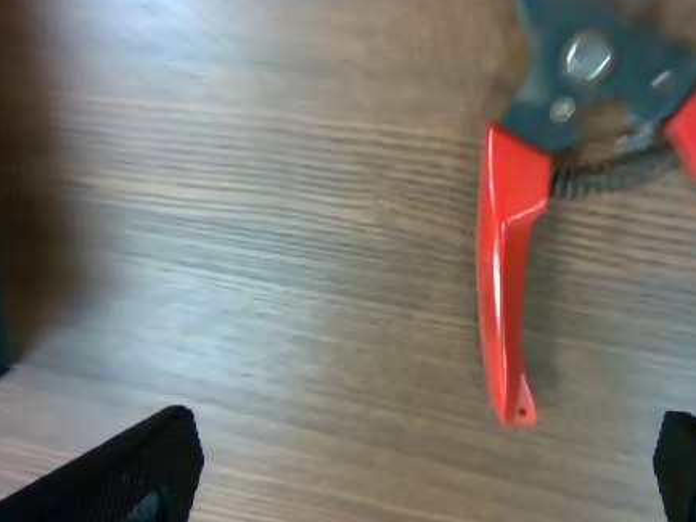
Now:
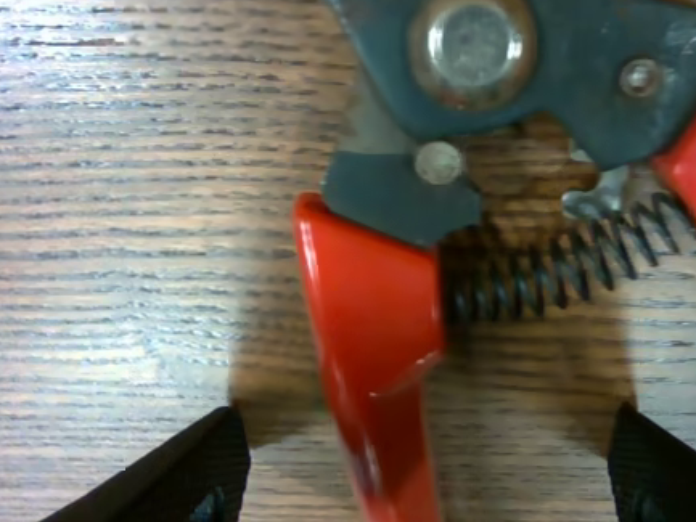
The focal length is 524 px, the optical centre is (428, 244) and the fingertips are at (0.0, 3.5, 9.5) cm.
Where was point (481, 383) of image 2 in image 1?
[556, 248]
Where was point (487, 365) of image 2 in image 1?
[561, 238]
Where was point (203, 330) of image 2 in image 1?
[408, 194]
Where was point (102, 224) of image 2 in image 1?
[371, 126]
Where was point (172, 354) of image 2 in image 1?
[387, 206]
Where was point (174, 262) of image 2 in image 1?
[403, 153]
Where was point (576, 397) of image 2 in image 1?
[609, 266]
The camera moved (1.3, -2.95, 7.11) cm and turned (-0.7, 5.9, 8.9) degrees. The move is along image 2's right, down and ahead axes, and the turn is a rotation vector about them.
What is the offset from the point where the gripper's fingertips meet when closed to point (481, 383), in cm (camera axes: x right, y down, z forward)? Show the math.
In image 1: (556, 248)
Lens distortion: small
Corrected for the turn = (556, 248) rotated by (0.7, -5.9, -8.9) degrees = (499, 226)
Shift in y = 226 − 383 = -157 px
Pixels from centre = 226 − 244 = -18 px
Depth = (focal length × move down − pixels from centre × move ahead) / shift = (524 × (-2.95) − (-18) × 7.11) / (-157) = (-1545.8 − (-127.98)) / (-157) = -1417.82 / (-157) = 9.0 cm
Right of the camera = (x − centre x) × depth / focal length = (481 − 428) × 9.0 / 524 = 0.9 cm
Down from the camera = (y − centre y) × depth / focal length = (383 − 244) × 9.0 / 524 = 2.4 cm
From the fingertips = (right, down, depth) − fingertips = (0.9, 2.4, 9.0) − (0.0, 3.5, 9.5) = (0.9, -1.1, -0.5) cm
Would the fingertips close on that exact spot? maybe
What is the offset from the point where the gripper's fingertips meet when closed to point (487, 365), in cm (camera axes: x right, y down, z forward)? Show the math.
In image 1: (561, 238)
Lens distortion: small
Corrected for the turn = (561, 238) rotated by (0.7, -5.9, -8.9) degrees = (502, 216)
Shift in y = 216 − 365 = -149 px
Pixels from centre = 216 − 244 = -28 px
Depth = (focal length × move down − pixels from centre × move ahead) / shift = (524 × (-2.95) − (-28) × 7.11) / (-149) = (-1545.8 − (-199.08)) / (-149) = -1346.72 / (-149) = 9.0 cm
Right of the camera = (x − centre x) × depth / focal length = (487 − 428) × 9.0 / 524 = 1.0 cm
Down from the camera = (y − centre y) × depth / focal length = (365 − 244) × 9.0 / 524 = 2.1 cm
From the fingertips = (right, down, depth) − fingertips = (1.0, 2.1, 9.0) − (0.0, 3.5, 9.5) = (1.0, -1.4, -0.5) cm
Would the fingertips close on that exact spot? maybe
